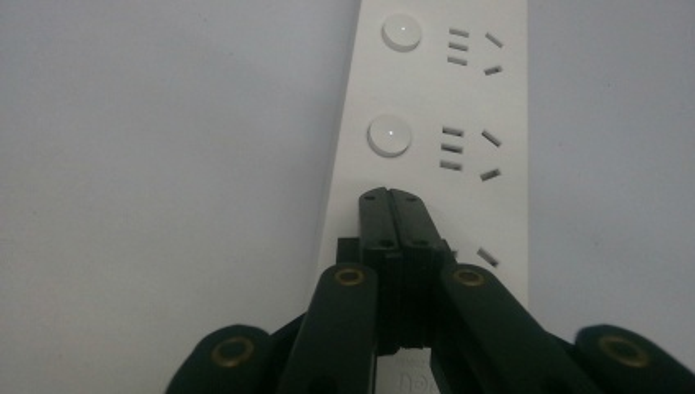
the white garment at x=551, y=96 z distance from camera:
Not in the image.
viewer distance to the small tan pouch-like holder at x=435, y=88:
Can't see any small tan pouch-like holder.
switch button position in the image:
x=389, y=135
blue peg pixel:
Not in frame.
